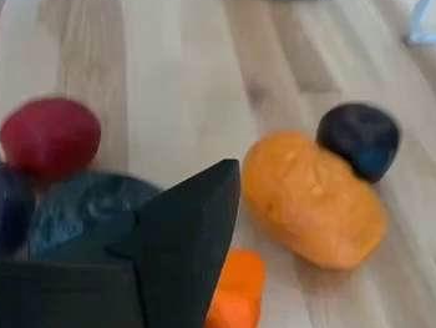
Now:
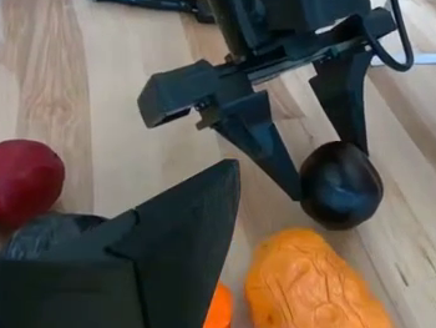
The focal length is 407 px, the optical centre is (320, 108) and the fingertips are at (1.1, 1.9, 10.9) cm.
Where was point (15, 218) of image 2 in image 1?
[54, 173]
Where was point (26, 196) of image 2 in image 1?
[64, 153]
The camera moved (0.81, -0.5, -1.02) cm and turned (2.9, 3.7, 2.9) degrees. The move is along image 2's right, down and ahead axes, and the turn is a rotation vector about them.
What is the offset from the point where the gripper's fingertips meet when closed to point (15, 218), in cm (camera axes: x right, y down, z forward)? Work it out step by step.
In image 1: (54, 173)
Lens distortion: small
Corrected for the turn = (54, 173) rotated by (-2.9, -3.7, -2.9) degrees = (16, 213)
Shift in y = 213 - 218 = -5 px, too small to triangulate
Depth by eye: about 21.6 cm
Right of the camera: about -16.4 cm
Down from the camera: about 5.9 cm
From the fingertips = (right, down, depth) - fingertips = (-16.4, 5.9, 21.6) - (1.1, 1.9, 10.9) = (-17.5, 4.0, 10.7) cm
Between the fingers? no
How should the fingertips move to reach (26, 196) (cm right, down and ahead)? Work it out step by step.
In image 1: (64, 153)
Lens distortion: small
Corrected for the turn = (64, 153) rotated by (-2.9, -3.7, -2.9) degrees = (27, 191)
Shift in y = 191 - 196 = -5 px, too small to triangulate
Depth by eye: about 21.7 cm
Right of the camera: about -15.9 cm
Down from the camera: about 4.7 cm
From the fingertips = (right, down, depth) - fingertips = (-15.9, 4.7, 21.7) - (1.1, 1.9, 10.9) = (-17.0, 2.8, 10.8) cm
Between the fingers? no
